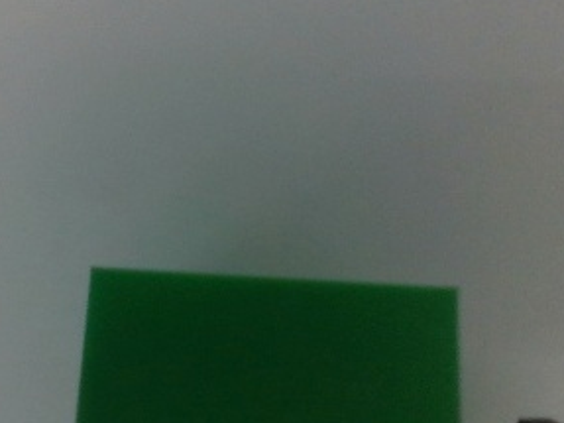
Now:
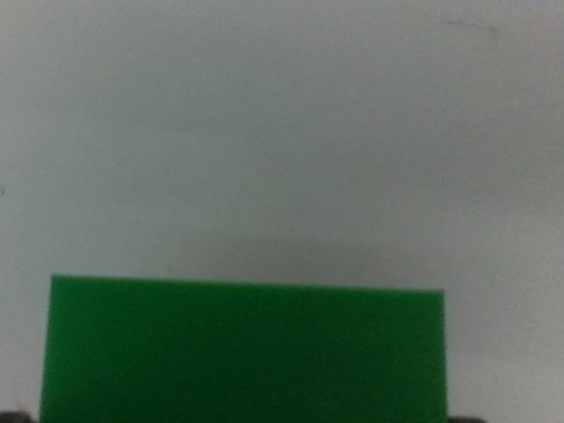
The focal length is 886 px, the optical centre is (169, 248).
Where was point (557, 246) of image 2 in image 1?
out of view
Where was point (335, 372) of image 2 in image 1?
moved
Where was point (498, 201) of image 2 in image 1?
out of view
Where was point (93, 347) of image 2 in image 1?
moved
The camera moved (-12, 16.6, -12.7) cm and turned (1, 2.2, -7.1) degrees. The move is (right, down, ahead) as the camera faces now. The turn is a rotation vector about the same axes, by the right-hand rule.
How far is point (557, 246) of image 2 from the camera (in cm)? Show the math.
Same point in image 1: out of view, so can't triangulate
Estimated depth: about 24.0 cm
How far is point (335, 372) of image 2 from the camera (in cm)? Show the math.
Same point in image 1: it moved, so can't triangulate
Estimated depth: about 11.2 cm
